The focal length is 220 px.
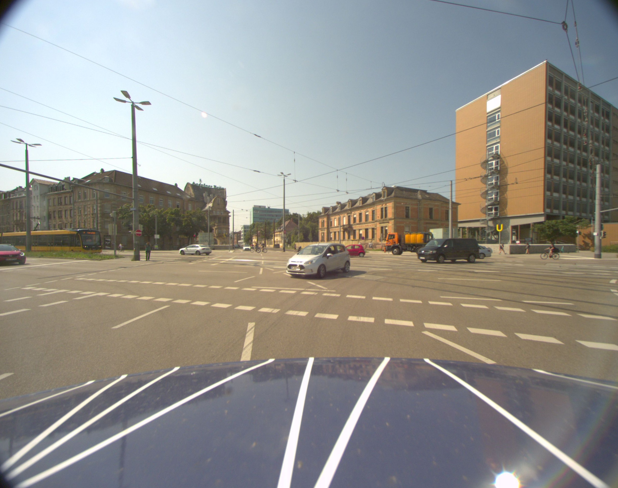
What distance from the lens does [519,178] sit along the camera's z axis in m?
48.6

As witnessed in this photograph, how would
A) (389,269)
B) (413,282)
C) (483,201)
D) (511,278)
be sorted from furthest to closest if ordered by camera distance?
(483,201), (389,269), (511,278), (413,282)

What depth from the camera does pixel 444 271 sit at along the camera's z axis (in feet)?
41.9

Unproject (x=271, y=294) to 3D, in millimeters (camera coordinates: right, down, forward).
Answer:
(-1210, 1648, 7319)

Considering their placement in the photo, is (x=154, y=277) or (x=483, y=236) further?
(x=483, y=236)

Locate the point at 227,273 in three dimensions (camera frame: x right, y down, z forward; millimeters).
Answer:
(-4482, 1612, 12347)

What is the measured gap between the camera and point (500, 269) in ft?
45.8

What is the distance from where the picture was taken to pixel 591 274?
11633 millimetres

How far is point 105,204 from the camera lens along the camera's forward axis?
171 feet

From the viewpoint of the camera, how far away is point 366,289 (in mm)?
8055

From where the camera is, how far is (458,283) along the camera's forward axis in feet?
29.5

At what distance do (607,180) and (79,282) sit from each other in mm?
103498

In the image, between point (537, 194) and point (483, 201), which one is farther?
point (483, 201)

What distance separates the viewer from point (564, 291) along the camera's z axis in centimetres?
764

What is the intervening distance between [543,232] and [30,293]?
6620cm

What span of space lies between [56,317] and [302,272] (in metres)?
7.11

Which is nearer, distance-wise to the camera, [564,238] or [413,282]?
[413,282]

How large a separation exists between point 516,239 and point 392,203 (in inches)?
1188

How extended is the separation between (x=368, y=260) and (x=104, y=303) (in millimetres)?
18004

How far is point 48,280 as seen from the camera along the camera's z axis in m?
10.9

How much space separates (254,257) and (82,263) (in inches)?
547

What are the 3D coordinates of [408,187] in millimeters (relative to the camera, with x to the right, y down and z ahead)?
(22444, -12702, 50255)

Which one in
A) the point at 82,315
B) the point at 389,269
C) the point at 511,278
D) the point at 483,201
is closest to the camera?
the point at 82,315
